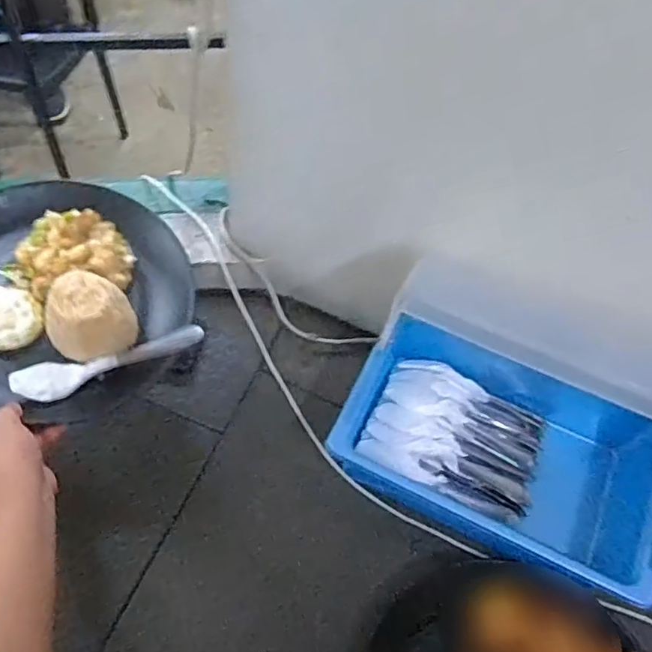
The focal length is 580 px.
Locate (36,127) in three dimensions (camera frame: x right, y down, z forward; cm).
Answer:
(-108.6, -73.4, 214.6)

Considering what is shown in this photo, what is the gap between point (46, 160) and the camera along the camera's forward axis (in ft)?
7.23

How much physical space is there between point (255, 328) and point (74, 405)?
227mm

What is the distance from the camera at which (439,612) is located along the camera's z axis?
1.756 feet

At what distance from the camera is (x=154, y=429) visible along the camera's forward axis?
61.3 cm

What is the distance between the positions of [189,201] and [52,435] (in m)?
0.40

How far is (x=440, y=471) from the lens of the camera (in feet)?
2.04

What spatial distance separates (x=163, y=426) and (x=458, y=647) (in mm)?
362

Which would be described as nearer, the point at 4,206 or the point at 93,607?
the point at 93,607

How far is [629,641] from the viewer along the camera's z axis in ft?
1.81

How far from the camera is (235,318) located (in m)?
0.70

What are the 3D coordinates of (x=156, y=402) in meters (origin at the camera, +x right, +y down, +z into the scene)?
(-0.192, 0.087, 0.631)

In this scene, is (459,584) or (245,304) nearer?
(459,584)

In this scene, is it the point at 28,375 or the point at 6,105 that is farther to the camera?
the point at 6,105

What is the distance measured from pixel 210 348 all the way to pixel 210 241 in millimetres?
137

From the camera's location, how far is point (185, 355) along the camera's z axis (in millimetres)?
675

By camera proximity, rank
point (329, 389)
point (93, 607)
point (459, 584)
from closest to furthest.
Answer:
point (93, 607) → point (459, 584) → point (329, 389)

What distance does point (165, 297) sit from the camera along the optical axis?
59.5 cm

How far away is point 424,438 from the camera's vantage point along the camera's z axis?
0.62 m

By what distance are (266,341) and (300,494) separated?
0.648 ft

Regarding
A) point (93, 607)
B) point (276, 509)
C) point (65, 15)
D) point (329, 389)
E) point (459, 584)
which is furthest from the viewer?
point (65, 15)

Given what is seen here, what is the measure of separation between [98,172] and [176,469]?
2074mm

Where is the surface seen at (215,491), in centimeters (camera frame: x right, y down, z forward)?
(-12.0, 17.8, 60.0)
